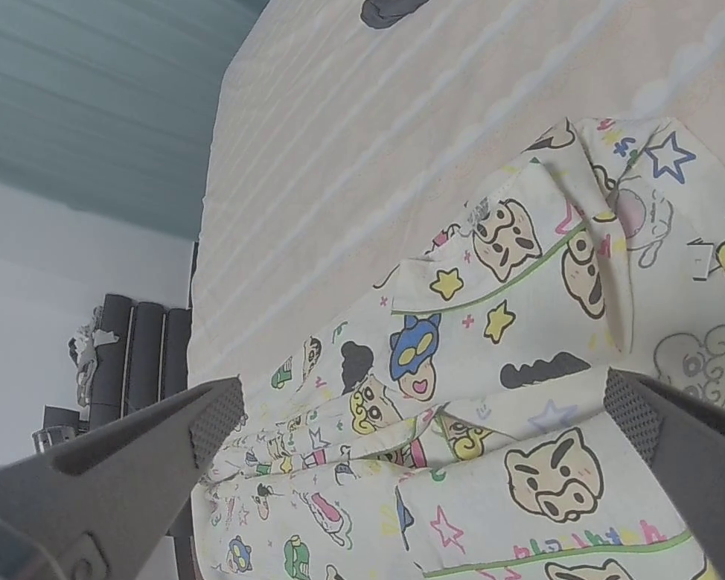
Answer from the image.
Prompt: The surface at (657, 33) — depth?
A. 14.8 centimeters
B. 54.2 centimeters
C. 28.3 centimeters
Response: A

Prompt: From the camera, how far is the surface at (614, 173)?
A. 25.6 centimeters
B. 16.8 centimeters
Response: B

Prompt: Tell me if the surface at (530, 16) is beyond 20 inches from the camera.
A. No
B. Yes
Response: A

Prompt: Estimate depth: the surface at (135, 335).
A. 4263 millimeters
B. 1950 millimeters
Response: B

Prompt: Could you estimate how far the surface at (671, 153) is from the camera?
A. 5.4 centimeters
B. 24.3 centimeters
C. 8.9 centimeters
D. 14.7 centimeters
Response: D

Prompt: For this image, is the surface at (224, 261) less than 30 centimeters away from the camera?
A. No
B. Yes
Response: A

